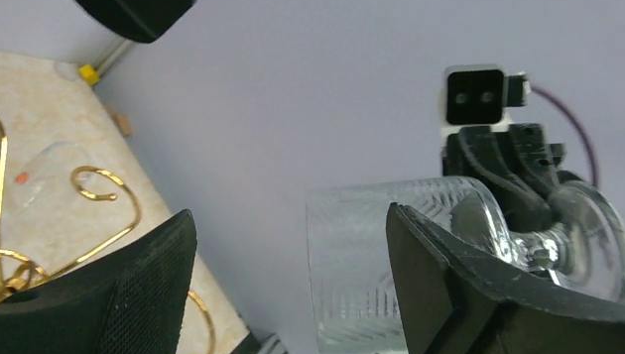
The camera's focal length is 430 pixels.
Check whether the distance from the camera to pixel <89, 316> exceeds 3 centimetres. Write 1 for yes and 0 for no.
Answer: 1
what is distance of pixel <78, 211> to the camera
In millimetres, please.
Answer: 698 millimetres
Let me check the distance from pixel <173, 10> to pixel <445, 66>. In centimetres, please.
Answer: 63.6 centimetres
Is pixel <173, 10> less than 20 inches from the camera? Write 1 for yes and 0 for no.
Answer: 1
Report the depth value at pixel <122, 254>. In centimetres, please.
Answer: 10.0 centimetres
